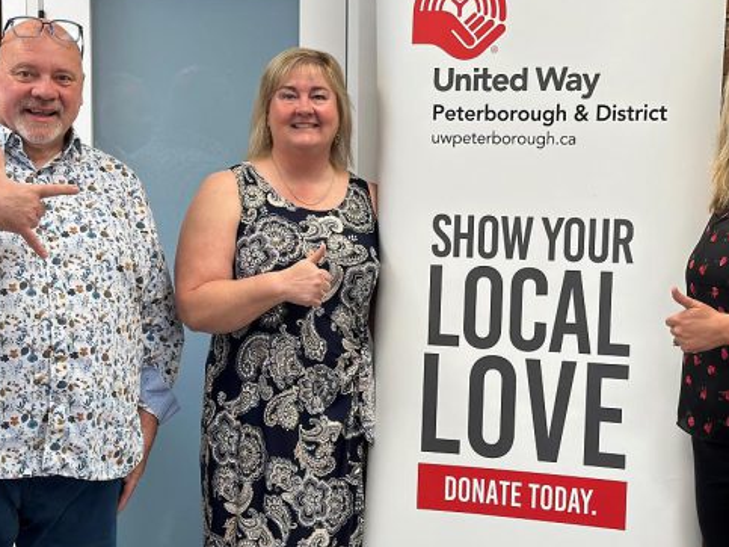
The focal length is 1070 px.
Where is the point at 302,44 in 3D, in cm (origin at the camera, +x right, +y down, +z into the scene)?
(-17, -61, 288)

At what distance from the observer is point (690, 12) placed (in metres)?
2.21

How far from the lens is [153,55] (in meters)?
2.93

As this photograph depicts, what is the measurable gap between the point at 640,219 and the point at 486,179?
0.34 meters

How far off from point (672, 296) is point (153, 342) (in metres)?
1.09

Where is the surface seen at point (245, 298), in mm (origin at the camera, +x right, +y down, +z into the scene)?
(-243, 51, 2191)

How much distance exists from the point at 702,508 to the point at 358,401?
75 centimetres

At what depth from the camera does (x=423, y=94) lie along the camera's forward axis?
2.35 m

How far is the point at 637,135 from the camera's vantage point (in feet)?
7.39

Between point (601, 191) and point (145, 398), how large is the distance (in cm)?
107

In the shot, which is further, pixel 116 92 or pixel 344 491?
pixel 116 92

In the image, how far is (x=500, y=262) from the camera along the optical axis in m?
2.33

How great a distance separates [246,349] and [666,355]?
890 mm

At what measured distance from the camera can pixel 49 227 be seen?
2.03m

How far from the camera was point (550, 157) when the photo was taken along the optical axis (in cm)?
230

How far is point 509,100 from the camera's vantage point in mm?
2312

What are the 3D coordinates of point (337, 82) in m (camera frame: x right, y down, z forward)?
(-0.06, -0.42, 2.36)

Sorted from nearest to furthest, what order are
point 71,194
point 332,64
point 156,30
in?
point 71,194 < point 332,64 < point 156,30

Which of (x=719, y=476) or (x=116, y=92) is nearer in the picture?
(x=719, y=476)

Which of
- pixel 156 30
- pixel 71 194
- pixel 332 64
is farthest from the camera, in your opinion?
pixel 156 30

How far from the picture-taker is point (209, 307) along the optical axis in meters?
2.22

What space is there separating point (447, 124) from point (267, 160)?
0.41 m

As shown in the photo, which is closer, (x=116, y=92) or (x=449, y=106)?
(x=449, y=106)
